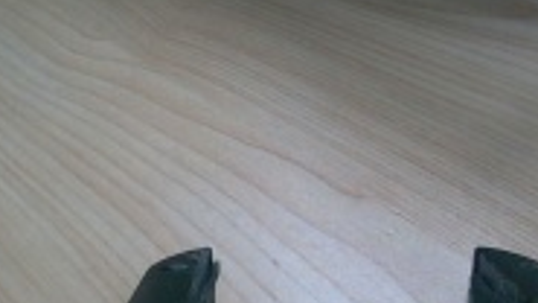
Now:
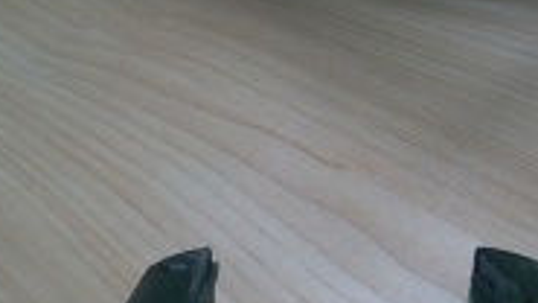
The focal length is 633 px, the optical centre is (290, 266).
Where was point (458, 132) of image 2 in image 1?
[483, 163]
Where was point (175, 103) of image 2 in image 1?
[189, 122]
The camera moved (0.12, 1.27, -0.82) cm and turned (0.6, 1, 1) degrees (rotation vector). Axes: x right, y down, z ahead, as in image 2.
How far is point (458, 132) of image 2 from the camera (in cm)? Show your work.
Match in image 1: (483, 163)
Lens distortion: small
Without the rotation = (483, 163) rotated by (-0.6, -1, -1) degrees = (469, 167)
Shift in y = 167 - 132 = 35 px
Pixels from centre = 167 - 266 = -99 px
Depth = (focal length * move down - pixels from centre * move ahead) / shift = (633 * 1.27 - (-99) * (-0.82)) / 35 = (803.91 - 81.18) / 35 = 722.73 / 35 = 20.6 cm
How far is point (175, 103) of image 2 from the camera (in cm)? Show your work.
Match in image 1: (189, 122)
Lens distortion: small
Without the rotation = (189, 122) rotated by (-0.6, -1, -1) degrees = (175, 130)
Shift in y = 130 - 103 = 27 px
Pixels from centre = 130 - 266 = -136 px
Depth = (focal length * move down - pixels from centre * move ahead) / shift = (633 * 1.27 - (-136) * (-0.82)) / 27 = (803.91 - 111.52) / 27 = 692.39 / 27 = 25.6 cm
